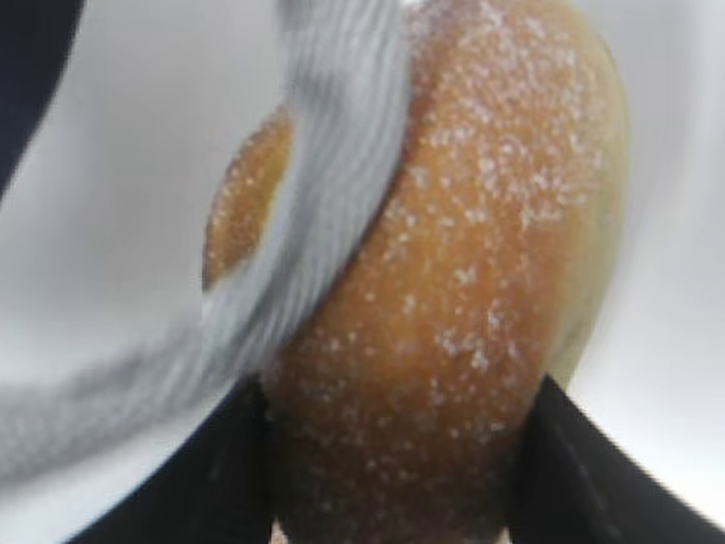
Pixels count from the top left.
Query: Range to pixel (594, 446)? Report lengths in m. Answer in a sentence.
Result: The estimated depth of pixel (594, 446) from the camera is 0.091 m.
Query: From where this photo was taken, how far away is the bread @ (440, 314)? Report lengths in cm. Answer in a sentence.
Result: The bread @ (440, 314) has a depth from the camera of 9.4 cm.
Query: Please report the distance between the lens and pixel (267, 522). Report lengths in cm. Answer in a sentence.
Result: Pixel (267, 522) has a depth from the camera of 10.9 cm.
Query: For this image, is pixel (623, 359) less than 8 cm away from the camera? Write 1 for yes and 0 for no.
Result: 0
